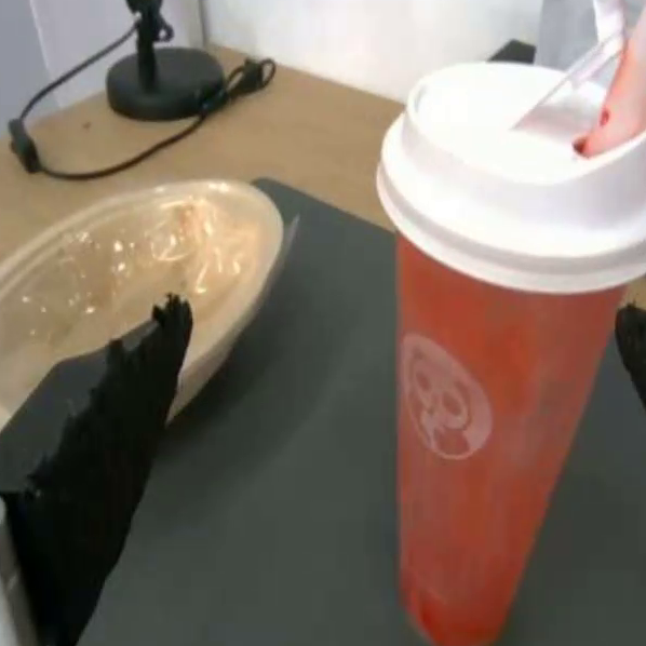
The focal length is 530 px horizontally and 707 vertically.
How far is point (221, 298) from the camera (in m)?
0.34
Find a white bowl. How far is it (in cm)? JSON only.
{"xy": [200, 241], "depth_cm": 37.2}
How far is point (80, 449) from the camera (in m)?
0.08
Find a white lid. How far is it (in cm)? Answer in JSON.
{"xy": [521, 214], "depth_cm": 12.7}
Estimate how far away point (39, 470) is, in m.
0.07
